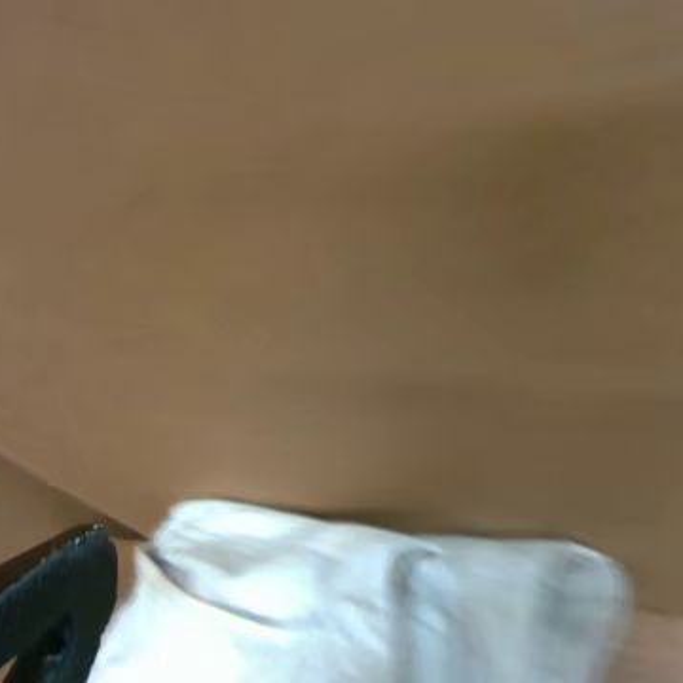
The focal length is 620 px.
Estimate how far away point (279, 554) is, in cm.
34.0
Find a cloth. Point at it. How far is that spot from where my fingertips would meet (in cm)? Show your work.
Where the fingertips would meet: at (408, 561), depth ≈ 9.5 cm
Cloth: at (283, 596), depth ≈ 32.6 cm
Forward = object depth − fingertip depth = 32.6 − 9.5 = 23.1 cm
Right of the fingertips ≈ -6.9 cm
Down from the fingertips ≈ 10.1 cm
Total distance = √(forward² + right² + down²) = √(23.1² + (-6.9)² + 10.1²) = 26.1 cm
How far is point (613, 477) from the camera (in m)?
0.23
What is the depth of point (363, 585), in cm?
32.0
